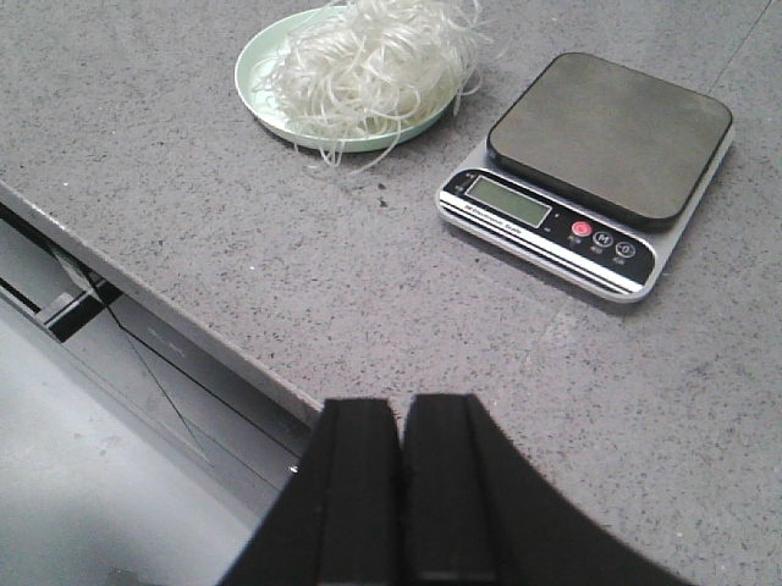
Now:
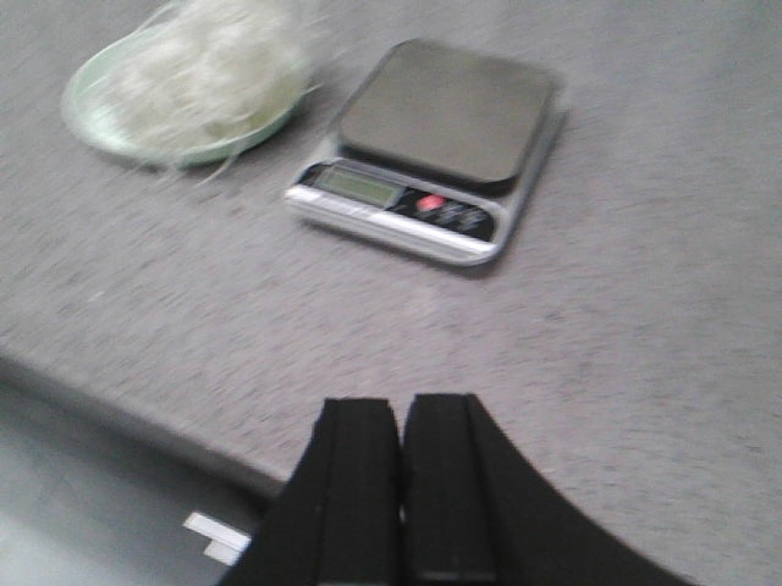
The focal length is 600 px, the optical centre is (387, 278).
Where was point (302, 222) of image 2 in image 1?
[447, 226]
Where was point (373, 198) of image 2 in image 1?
[521, 215]
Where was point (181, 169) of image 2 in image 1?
[335, 156]
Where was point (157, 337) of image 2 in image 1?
[303, 319]
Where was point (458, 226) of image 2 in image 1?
[607, 259]
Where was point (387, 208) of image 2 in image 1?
[535, 227]
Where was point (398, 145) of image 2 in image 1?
[557, 165]
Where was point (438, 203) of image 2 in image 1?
[588, 231]
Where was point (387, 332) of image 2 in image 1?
[523, 354]
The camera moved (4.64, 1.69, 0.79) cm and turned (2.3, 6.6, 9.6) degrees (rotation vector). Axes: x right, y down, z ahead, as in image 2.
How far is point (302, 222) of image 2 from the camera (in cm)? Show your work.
Same point in image 1: (447, 226)
Lens distortion: small
Corrected for the turn = (447, 226) rotated by (-2.3, -6.6, -9.6) degrees = (370, 247)
Parallax in x = 370 - 302 = 68 px
Pixels from centre = 370 - 387 = -17 px
Depth = (focal length * move right - pixels from centre * move ahead) / parallax = (600 * 4.64 - (-17) * 0.79) / 68 = (2784 - (-13.43)) / 68 = 2797.43 / 68 = 41.1 cm
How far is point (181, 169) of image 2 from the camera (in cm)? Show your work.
Same point in image 1: (335, 156)
Lens distortion: small
Corrected for the turn = (335, 156) rotated by (-2.3, -6.6, -9.6) degrees = (247, 195)
Parallax in x = 247 - 181 = 66 px
Pixels from centre = 247 - 387 = -140 px
Depth = (focal length * move right - pixels from centre * move ahead) / parallax = (600 * 4.64 - (-140) * 0.79) / 66 = (2784 - (-110.6)) / 66 = 2894.6 / 66 = 43.9 cm
